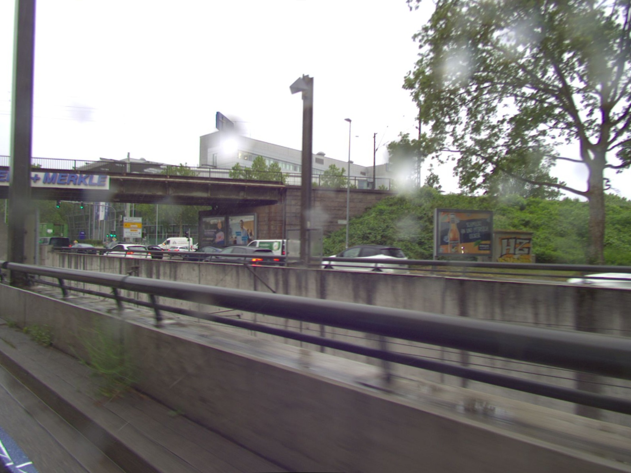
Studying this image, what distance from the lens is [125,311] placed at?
2056 centimetres

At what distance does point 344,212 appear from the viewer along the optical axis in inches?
1320

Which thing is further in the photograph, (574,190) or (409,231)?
(409,231)

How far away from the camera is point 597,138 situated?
79.5 feet

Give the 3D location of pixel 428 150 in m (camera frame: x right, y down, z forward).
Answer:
(6.03, -4.44, 21.17)

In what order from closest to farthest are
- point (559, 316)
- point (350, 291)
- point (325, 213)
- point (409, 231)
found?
point (559, 316) < point (350, 291) < point (409, 231) < point (325, 213)

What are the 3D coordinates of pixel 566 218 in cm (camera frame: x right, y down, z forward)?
(2184, -149, 3495)

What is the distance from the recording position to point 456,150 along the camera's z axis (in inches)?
910

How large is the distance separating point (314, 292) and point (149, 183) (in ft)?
75.2

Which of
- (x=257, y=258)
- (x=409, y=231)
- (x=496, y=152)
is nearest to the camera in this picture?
(x=257, y=258)

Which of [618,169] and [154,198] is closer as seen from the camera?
[618,169]

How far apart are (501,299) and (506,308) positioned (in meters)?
0.21

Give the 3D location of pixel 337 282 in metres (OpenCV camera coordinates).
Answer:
(0.65, 1.33, 11.70)

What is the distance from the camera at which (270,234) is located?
32478 millimetres

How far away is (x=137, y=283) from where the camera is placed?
784 inches

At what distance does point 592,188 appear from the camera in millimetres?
19367

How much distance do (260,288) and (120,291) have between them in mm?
11305

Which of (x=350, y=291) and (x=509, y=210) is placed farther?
(x=509, y=210)

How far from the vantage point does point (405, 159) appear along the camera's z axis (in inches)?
987

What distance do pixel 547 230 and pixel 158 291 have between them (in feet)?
97.1

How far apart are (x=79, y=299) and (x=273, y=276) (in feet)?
58.4

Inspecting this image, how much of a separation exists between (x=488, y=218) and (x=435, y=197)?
365 inches

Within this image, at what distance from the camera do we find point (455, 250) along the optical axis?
2401cm
